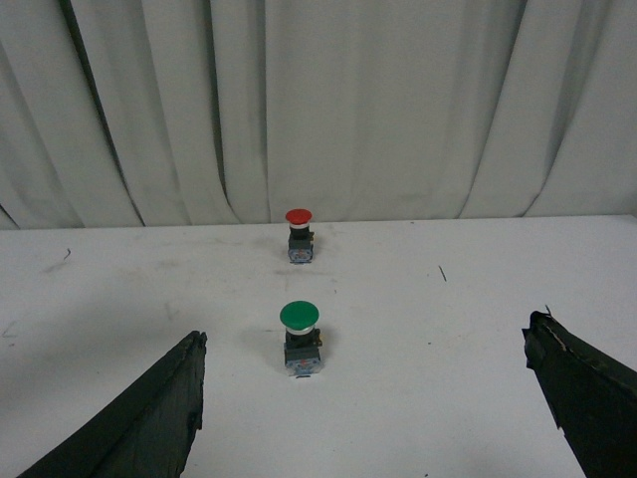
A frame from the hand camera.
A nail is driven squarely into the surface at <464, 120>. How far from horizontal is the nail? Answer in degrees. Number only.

4

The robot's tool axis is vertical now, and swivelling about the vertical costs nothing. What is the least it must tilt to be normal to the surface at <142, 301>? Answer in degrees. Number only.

0

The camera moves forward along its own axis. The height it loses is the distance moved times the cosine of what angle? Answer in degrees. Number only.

60

